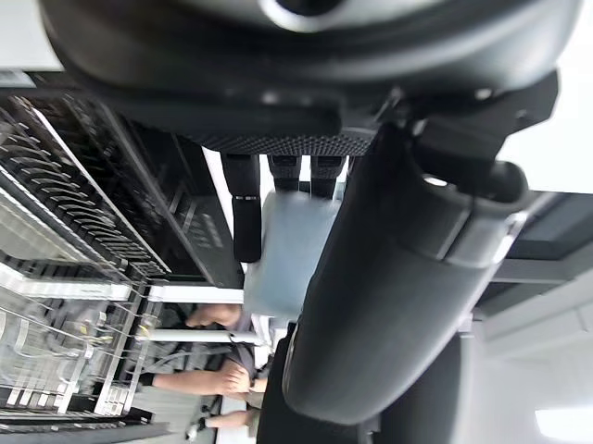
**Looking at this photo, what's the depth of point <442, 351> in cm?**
Approx. 6.7 cm.

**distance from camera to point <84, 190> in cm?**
Approx. 44.7 cm.

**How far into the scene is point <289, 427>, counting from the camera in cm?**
Approx. 7.8 cm.

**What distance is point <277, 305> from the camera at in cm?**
Approx. 12.6 cm.

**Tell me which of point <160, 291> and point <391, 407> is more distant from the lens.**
Point <160, 291>.

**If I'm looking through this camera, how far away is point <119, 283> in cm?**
Approx. 67.3 cm.

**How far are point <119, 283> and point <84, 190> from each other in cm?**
Approx. 31.2 cm.

